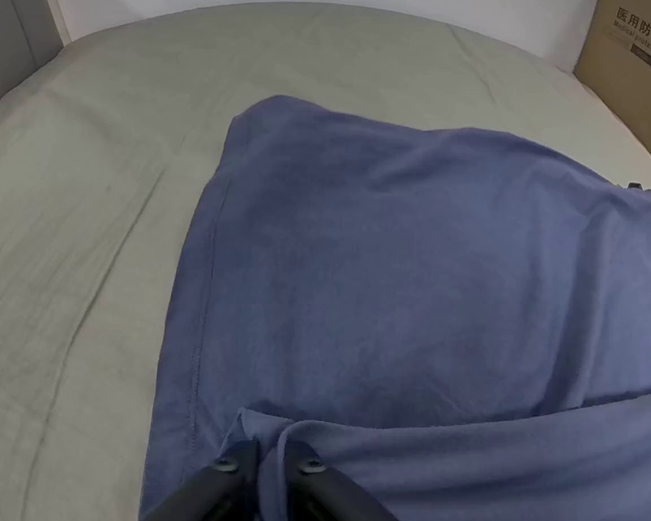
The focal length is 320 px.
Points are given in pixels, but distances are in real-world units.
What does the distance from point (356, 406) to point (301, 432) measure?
1.05 inches

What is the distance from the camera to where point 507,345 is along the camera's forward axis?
0.145 meters

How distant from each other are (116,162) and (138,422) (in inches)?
7.67

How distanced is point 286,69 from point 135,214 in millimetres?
241

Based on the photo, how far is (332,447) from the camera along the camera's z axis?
111 mm

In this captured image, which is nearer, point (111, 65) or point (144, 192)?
point (144, 192)

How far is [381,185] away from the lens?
19.3 cm

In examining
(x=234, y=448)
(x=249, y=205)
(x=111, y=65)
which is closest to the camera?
(x=234, y=448)

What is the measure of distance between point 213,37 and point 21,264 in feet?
1.424

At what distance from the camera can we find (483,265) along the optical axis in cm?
16.9

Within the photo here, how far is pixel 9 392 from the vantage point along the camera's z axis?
0.100 meters

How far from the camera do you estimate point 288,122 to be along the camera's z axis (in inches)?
8.41

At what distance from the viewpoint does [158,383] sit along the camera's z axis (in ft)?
0.393

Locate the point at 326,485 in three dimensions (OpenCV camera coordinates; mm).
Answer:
(2, 59, 71)

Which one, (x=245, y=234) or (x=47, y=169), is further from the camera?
(x=47, y=169)

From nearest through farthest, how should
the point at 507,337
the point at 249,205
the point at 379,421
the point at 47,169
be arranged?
the point at 379,421, the point at 507,337, the point at 249,205, the point at 47,169

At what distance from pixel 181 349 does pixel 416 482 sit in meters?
0.119

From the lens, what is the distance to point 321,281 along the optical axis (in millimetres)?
155

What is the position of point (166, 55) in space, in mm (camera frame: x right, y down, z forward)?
(-204, -296, 357)

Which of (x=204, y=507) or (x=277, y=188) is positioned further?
(x=277, y=188)

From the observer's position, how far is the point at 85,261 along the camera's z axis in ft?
0.498

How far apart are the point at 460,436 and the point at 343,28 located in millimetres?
580

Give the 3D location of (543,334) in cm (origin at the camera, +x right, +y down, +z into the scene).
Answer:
(12.1, 3.5, 15.0)
